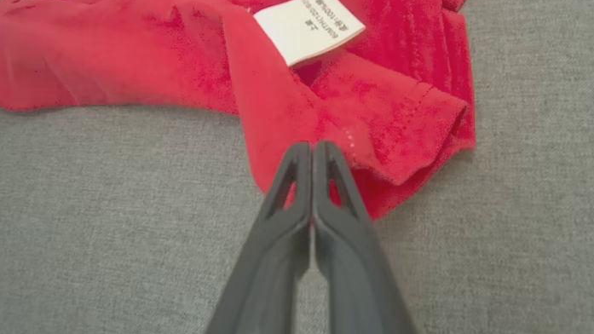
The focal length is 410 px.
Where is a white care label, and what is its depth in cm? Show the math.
Position in the image: (310, 23)
Endpoints: (271, 39), (347, 9)
Span in the image = √((347 - 271)² + (39 - 9)²) = 82 px
True span ≈ 3.2 cm
Depth = focal length · true span / span in the image = 410 · 3.2 / 82 = 16.0 cm
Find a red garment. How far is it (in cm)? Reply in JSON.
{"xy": [132, 29], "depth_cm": 20.6}
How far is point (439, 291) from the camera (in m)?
0.137
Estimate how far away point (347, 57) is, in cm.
15.5
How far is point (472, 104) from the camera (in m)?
0.160
